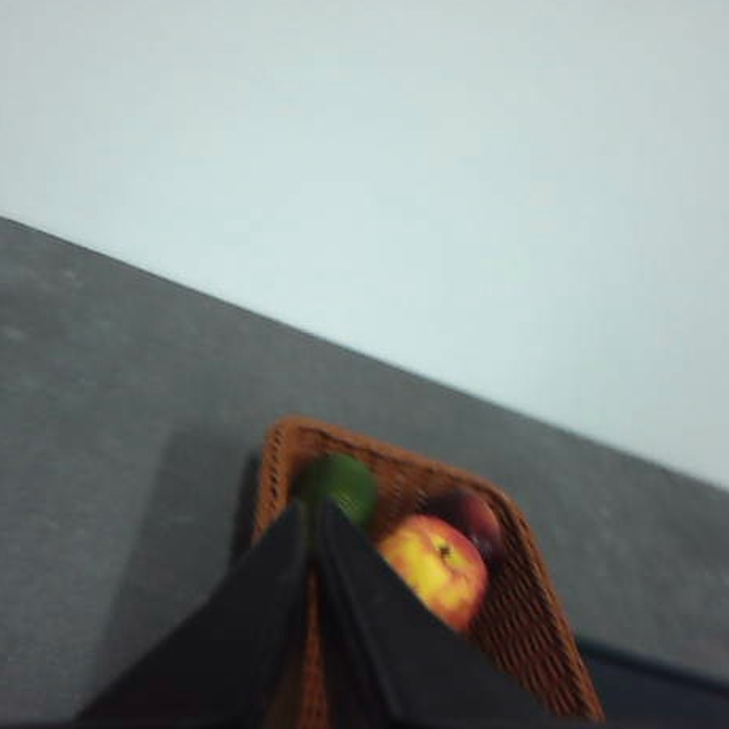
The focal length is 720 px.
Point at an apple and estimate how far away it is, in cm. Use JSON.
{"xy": [436, 567], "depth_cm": 39.8}
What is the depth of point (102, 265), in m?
0.74
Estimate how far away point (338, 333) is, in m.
0.80
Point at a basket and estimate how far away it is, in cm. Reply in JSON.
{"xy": [516, 618], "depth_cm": 44.6}
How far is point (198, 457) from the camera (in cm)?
52.7
